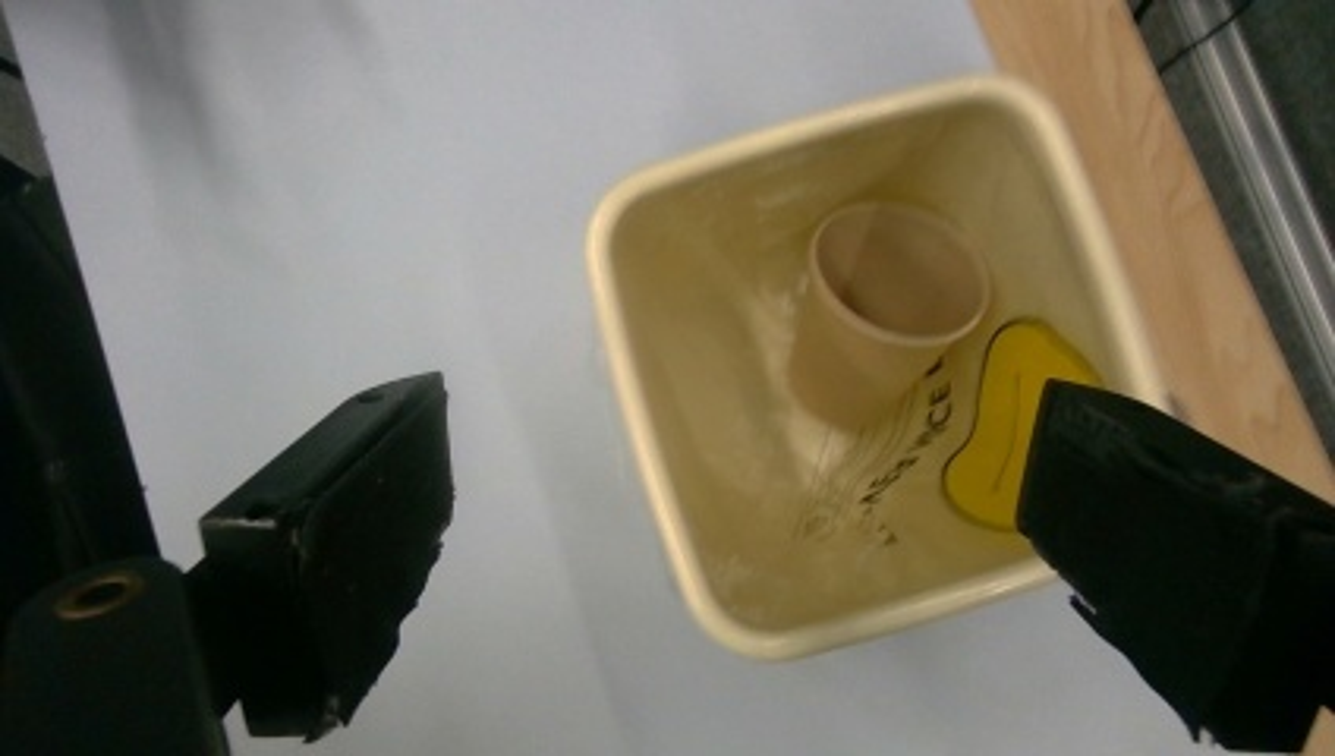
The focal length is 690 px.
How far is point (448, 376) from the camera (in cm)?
35.7
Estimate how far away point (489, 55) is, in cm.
37.0
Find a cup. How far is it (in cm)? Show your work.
Pixel: (895, 294)
Endpoints: (790, 382), (946, 226)
Apparent size = sqrt((946 - 790)^2 + (382 - 226)^2) = 221 px
Physical size ≈ 9.8 cm
Depth = focal length * physical size / apparent size = 690 * 9.8 / 221 = 30.6 cm
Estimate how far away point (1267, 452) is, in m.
0.37
